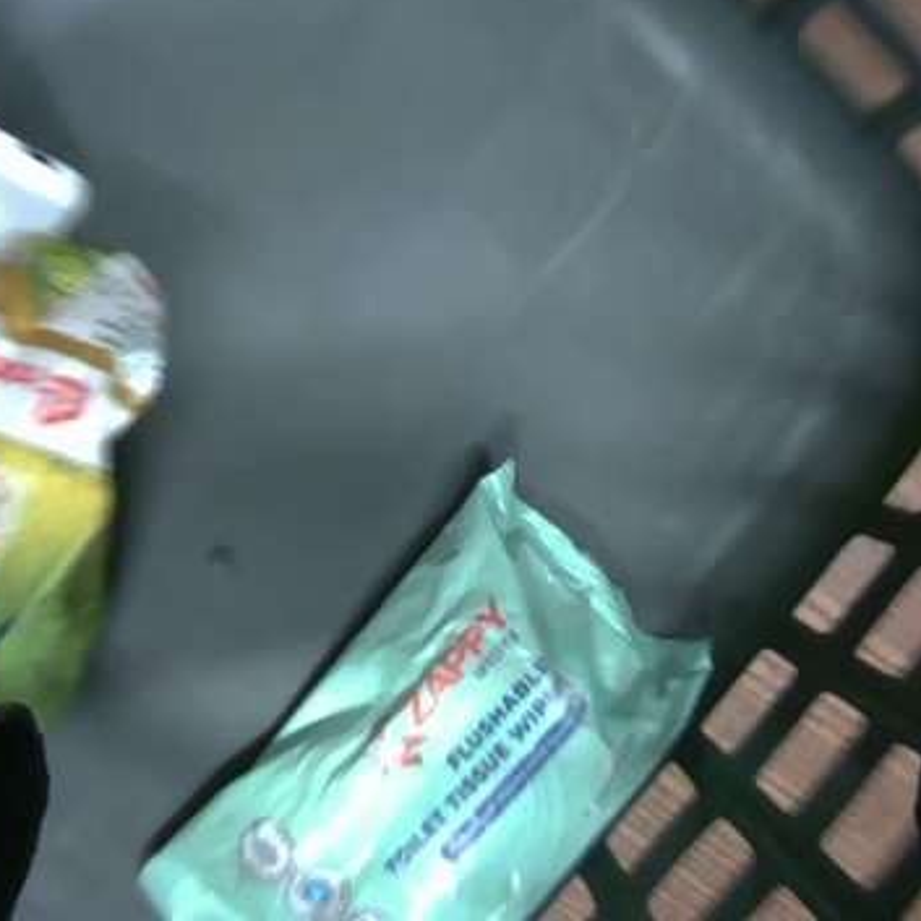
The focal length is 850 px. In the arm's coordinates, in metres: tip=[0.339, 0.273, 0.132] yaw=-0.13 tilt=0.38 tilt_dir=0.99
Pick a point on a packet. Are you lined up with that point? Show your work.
Packet: at (473, 742)
Going straight down, the gripper lands at: (383, 534)
Gap right in the image ≈ 0.018 m
Gap up in the image ≈ -0.043 m
Image right, in the arm's axes = (cos(yaw), sin(yaw)) = (cos(-0.13), sin(-0.13)) = (0.992, -0.130)
Image up, in the arm's axes = (-sin(yaw), cos(yaw)) = (0.130, 0.992)
Move = gap right * image right + gap up * image up = 0.018 * (0.992, -0.130) + (-0.043) * (0.130, 0.992) = (0.012, -0.045) m
Target = tip + move = (0.339, 0.273) + (0.012, -0.045) = (0.351, 0.228) m
Length of the move = sqrt(0.012^2 + (-0.045)^2) = 0.047 m
Lined up (within 0.02 m)? 0.047 >= 0.02, so no
